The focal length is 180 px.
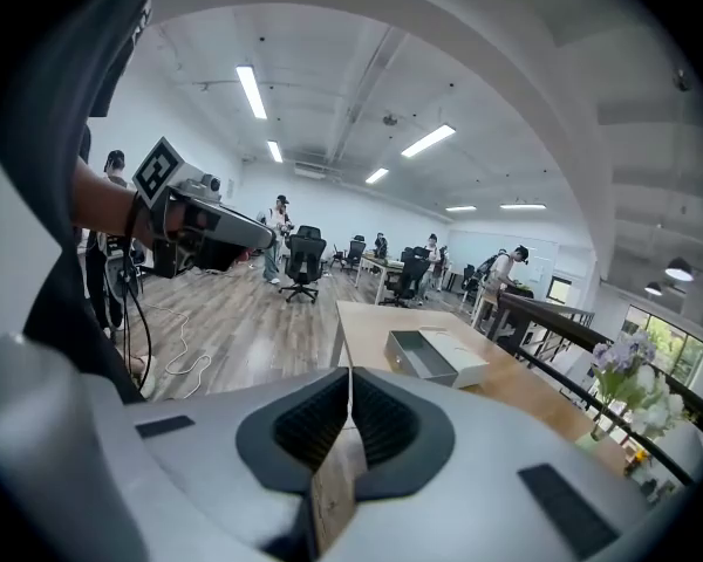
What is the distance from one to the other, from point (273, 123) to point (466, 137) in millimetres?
4172

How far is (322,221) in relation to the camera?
5552 millimetres

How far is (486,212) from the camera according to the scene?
5.018 metres

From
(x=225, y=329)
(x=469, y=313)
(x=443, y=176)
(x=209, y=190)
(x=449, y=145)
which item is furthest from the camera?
(x=443, y=176)

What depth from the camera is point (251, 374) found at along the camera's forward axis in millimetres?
1177

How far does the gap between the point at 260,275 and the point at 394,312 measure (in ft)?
10.911

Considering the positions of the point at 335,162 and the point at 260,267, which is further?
the point at 335,162

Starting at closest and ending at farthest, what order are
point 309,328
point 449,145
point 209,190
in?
point 209,190 → point 309,328 → point 449,145

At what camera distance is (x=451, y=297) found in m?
5.172

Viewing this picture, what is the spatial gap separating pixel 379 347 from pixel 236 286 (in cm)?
294.2

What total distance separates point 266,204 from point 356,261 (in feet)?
11.408

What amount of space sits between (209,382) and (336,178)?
5.762m

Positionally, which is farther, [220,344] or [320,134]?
[320,134]

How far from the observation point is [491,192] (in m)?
4.396

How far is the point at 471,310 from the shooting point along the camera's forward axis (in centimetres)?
420.0

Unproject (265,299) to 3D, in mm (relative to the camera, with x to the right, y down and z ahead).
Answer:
(-1301, 276, 2506)

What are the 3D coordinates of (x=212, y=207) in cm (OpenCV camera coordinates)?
(-14.7, -7.8, 15.1)

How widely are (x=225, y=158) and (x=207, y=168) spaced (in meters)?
0.875

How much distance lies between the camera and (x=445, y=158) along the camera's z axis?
3.639m

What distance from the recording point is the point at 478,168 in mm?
3547

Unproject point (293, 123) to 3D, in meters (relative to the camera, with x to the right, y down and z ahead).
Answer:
(-1.272, -3.504, 3.044)

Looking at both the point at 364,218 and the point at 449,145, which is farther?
the point at 364,218

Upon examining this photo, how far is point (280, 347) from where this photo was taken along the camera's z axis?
62.41 inches
